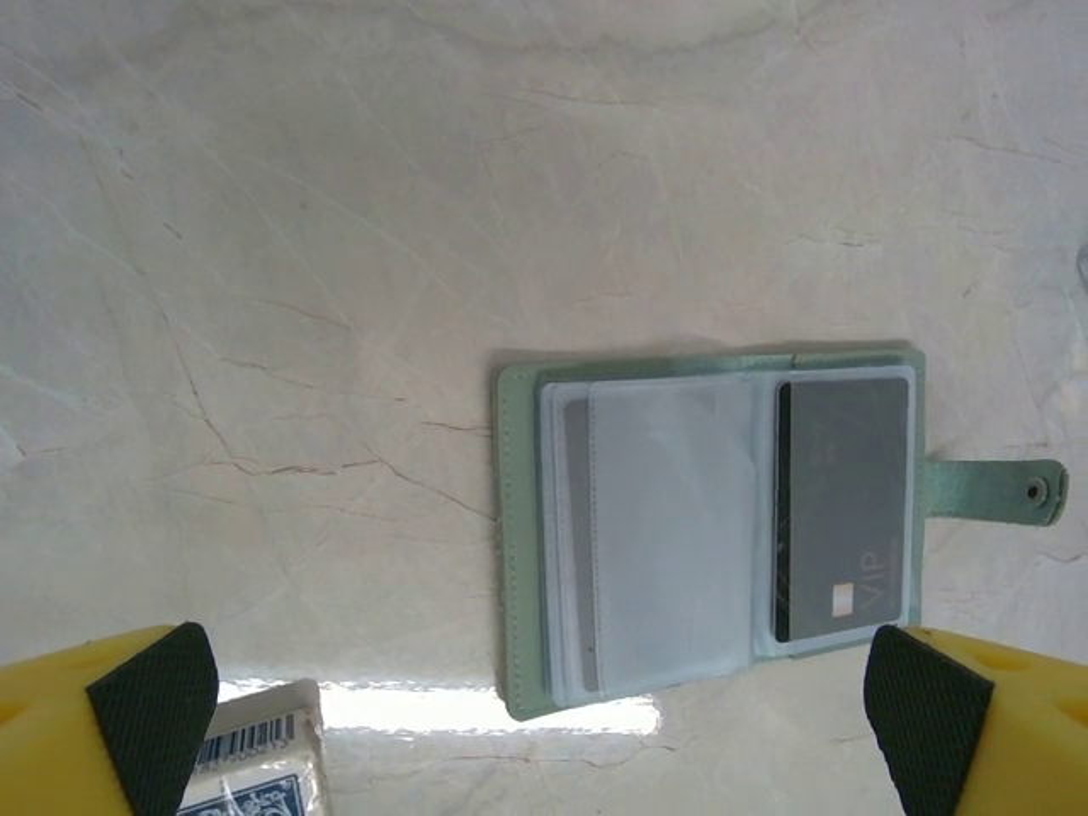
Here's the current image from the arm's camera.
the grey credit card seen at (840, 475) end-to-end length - 84 millimeters
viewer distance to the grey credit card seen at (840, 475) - 220 millimeters
